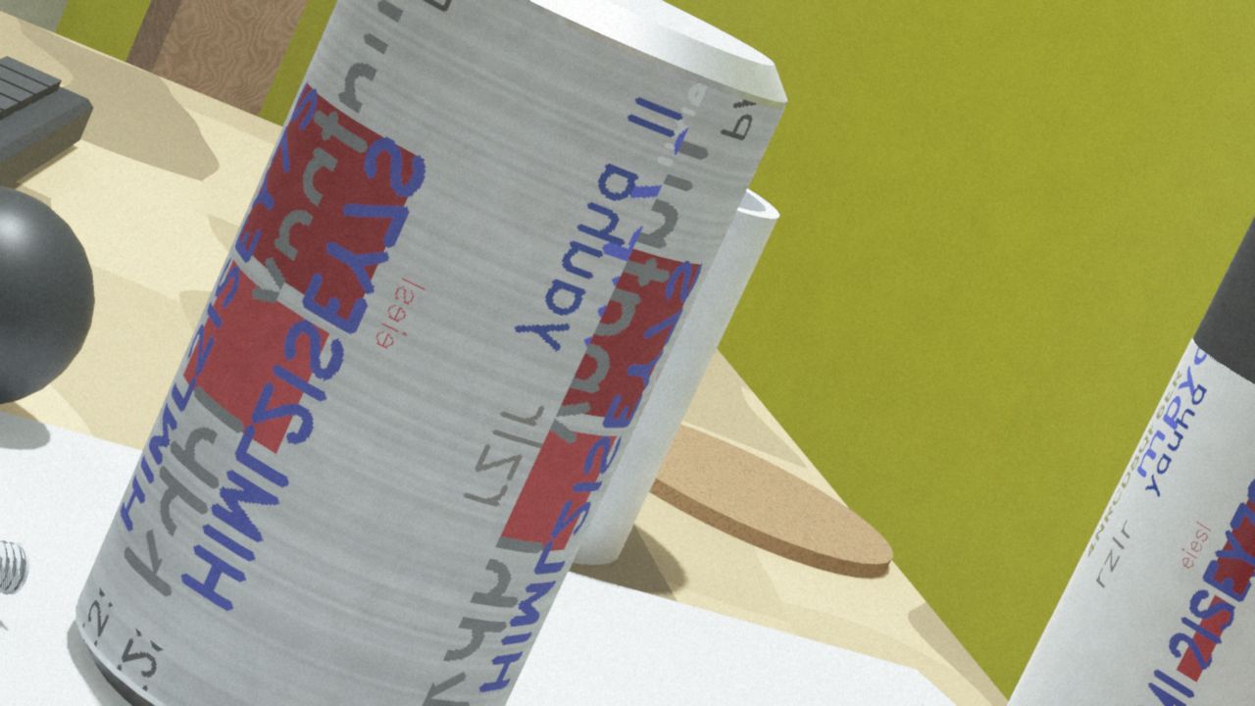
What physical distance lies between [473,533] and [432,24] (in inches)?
2.83

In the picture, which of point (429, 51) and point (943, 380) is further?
point (943, 380)

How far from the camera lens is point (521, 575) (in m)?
0.404

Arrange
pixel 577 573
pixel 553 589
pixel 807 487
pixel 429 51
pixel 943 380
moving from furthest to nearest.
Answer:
pixel 943 380 > pixel 807 487 > pixel 577 573 > pixel 553 589 > pixel 429 51

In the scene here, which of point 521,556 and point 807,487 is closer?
point 521,556

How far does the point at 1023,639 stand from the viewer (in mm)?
3487

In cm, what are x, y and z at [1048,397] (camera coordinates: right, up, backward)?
(52.9, -5.6, -350.7)

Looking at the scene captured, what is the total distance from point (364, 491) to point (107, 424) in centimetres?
16.0

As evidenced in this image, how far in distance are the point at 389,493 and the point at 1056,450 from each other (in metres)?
3.155

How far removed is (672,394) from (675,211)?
0.197 m

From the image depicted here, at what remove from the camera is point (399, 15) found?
0.386 m

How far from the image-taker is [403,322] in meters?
0.385

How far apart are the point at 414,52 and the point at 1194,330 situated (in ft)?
10.169

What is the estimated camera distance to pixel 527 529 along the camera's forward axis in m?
0.400

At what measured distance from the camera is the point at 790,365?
3746 millimetres

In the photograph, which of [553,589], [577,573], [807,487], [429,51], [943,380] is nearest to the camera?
[429,51]

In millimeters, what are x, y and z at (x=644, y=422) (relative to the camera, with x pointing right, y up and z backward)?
(4, -14, -583)

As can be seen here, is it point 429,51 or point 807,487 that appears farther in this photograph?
point 807,487

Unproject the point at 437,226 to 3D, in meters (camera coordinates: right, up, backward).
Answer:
(-0.026, 0.017, -0.383)

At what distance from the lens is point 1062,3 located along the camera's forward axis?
356.5 centimetres

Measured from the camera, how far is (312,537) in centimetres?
39.1

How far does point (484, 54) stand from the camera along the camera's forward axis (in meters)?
0.379
